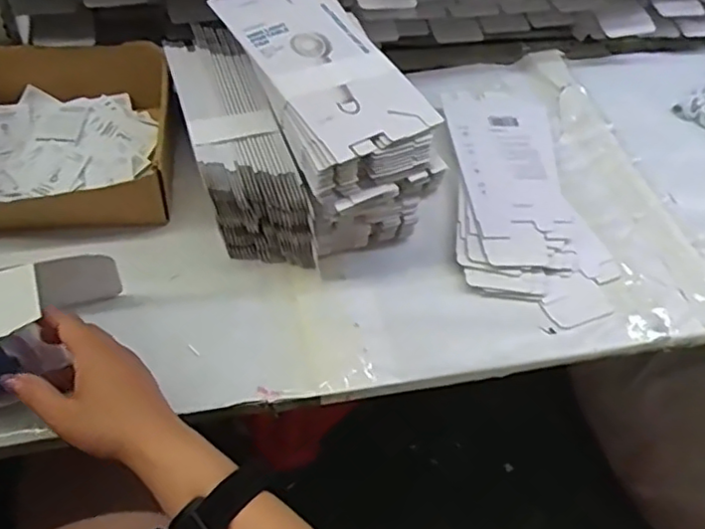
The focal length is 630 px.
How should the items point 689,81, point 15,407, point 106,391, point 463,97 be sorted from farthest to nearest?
point 689,81 → point 463,97 → point 15,407 → point 106,391

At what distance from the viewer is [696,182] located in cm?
70.1

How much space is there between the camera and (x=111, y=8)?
2.114 feet

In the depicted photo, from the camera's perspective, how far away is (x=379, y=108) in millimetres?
499

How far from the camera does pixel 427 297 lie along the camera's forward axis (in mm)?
577

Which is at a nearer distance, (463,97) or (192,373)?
(192,373)

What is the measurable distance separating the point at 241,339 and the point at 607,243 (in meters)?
0.370

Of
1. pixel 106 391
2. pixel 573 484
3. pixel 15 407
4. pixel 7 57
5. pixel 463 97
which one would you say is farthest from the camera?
pixel 573 484

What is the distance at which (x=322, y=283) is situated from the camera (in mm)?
573

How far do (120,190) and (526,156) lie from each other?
40.8 cm

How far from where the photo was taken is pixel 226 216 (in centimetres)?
52.9

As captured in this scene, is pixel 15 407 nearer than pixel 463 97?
Yes

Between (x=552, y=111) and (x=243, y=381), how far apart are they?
473mm

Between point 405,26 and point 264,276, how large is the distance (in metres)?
0.376

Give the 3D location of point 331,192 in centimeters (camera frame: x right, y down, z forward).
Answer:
(-1.6, -5.6, 49.2)

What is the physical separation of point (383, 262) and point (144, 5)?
14.47 inches

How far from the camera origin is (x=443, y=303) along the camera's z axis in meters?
0.576

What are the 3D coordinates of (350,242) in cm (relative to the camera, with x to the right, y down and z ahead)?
(-0.2, -2.1, 58.6)

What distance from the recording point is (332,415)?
44.91 inches

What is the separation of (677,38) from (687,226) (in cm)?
34.3

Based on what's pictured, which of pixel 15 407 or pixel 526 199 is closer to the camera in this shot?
pixel 15 407

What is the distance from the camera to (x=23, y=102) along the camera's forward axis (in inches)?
25.34

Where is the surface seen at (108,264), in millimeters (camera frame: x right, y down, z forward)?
(-194, 0, 499)
